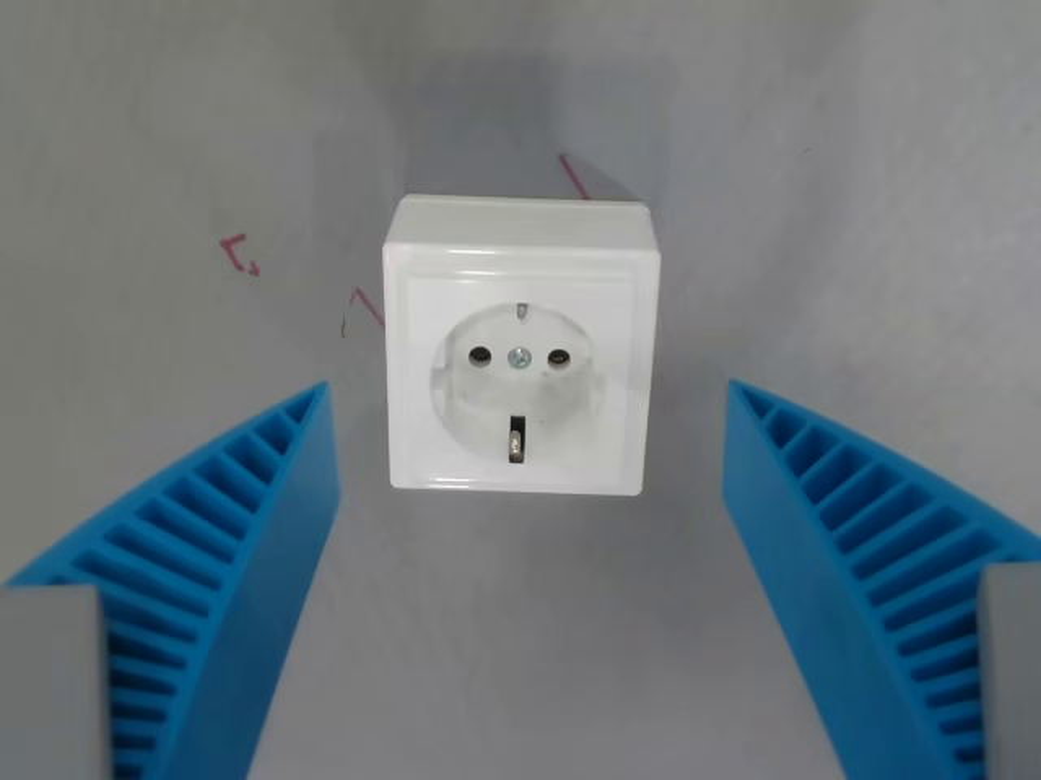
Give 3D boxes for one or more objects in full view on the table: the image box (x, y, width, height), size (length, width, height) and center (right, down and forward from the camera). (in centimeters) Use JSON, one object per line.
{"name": "white power socket", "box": [384, 195, 276, 301], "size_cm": [6.0, 5.9, 5.1], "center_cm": [0.0, -1.4, 24.1]}

